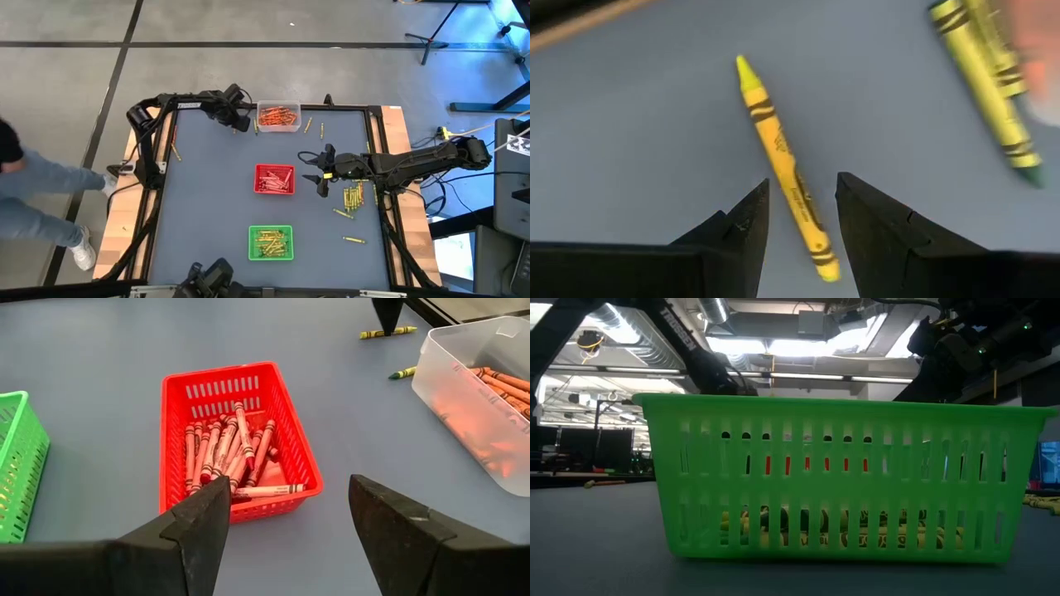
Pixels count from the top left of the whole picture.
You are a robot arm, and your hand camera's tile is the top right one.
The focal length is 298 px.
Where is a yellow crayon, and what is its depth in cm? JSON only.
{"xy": [780, 155], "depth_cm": 11.0}
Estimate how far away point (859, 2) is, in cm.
11.5
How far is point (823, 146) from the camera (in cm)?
11.8
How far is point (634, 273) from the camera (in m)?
0.035
